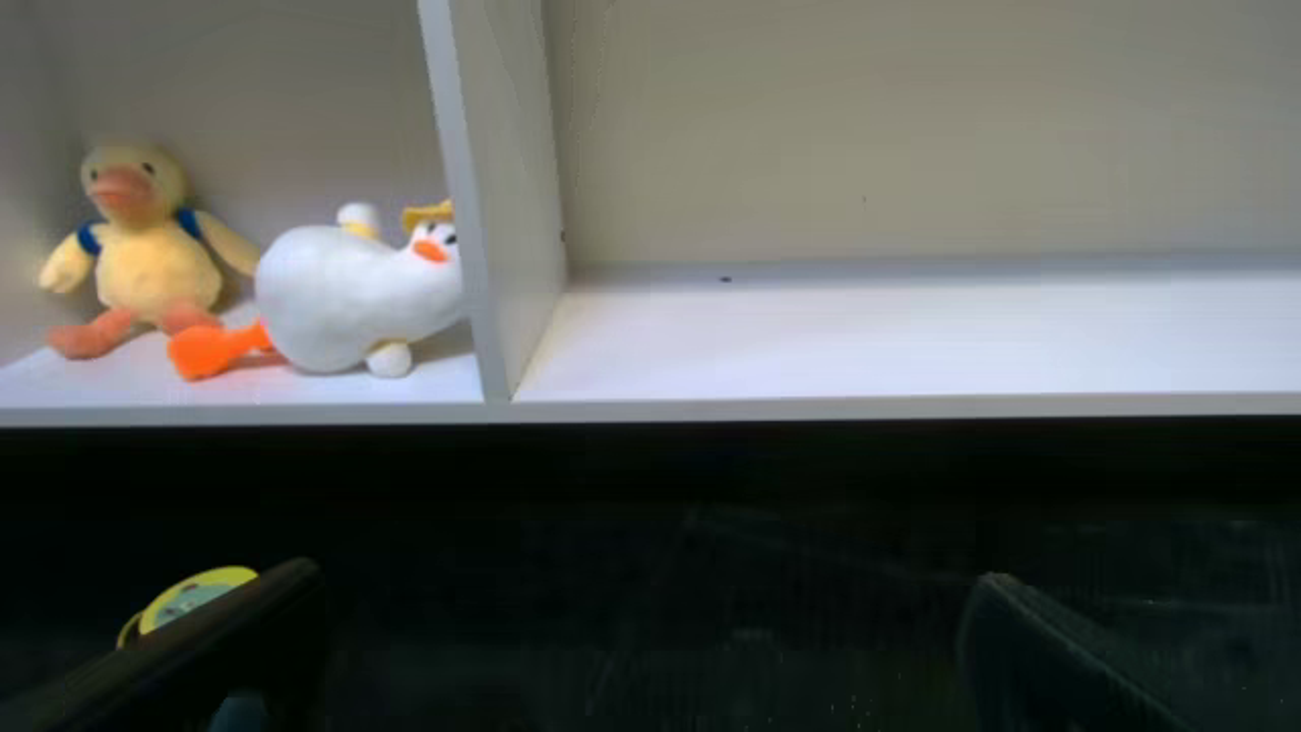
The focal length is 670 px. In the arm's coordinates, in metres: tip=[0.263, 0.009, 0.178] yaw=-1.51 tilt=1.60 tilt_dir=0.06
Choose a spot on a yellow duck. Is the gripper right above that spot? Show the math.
Yellow duck: at (125, 249)
Spot straight below the gripper: below the image
Gap right in the image ≈ -0.319 m
Gap up in the image ≈ 0.305 m
Image right, in the arm's axes = (cos(yaw), sin(yaw)) = (cos(-1.51), sin(-1.51)) = (0.061, -0.998)
Image up, in the arm's axes = (-sin(yaw), cos(yaw)) = (0.998, 0.061)
Move = gap right × image right + gap up × image up = -0.319 × (0.061, -0.998) + 0.305 × (0.998, 0.061) = (0.285, 0.337) m
New position = tip + move = (0.263, 0.009) + (0.285, 0.337) = (0.548, 0.346) m
Length of the move = √(0.285² + 0.337²) = 0.441 m
Lined up (within 0.02 m)? 0.441 ≥ 0.02, so no
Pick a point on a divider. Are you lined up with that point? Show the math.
Divider: at (488, 194)
Spot straight below the gripper: below the image
Gap right in the image ≈ -0.072 m
Gap up in the image ≈ 0.219 m
Image right, in the arm's axes = (cos(yaw), sin(yaw)) = (cos(-1.51), sin(-1.51)) = (0.061, -0.998)
Image up, in the arm's axes = (-sin(yaw), cos(yaw)) = (0.998, 0.061)
Move = gap right × image right + gap up × image up = -0.072 × (0.061, -0.998) + 0.219 × (0.998, 0.061) = (0.214, 0.085) m
New position = tip + move = (0.263, 0.009) + (0.214, 0.085) = (0.477, 0.094) m
Length of the move = √(0.214² + 0.085²) = 0.230 m
Lined up (within 0.02 m)? 0.230 ≥ 0.02, so no
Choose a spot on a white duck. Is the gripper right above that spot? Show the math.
White duck: at (358, 299)
Spot straight below the gripper: below the image
Gap right in the image ≈ -0.146 m
Gap up in the image ≈ 0.224 m
Image right, in the arm's axes = (cos(yaw), sin(yaw)) = (cos(-1.51), sin(-1.51)) = (0.061, -0.998)
Image up, in the arm's axes = (-sin(yaw), cos(yaw)) = (0.998, 0.061)
Move = gap right × image right + gap up × image up = -0.146 × (0.061, -0.998) + 0.224 × (0.998, 0.061) = (0.215, 0.159) m
New position = tip + move = (0.263, 0.009) + (0.215, 0.159) = (0.478, 0.168) m
Length of the move = √(0.215² + 0.159²) = 0.267 m
Lined up (within 0.02 m)? 0.267 ≥ 0.02, so no
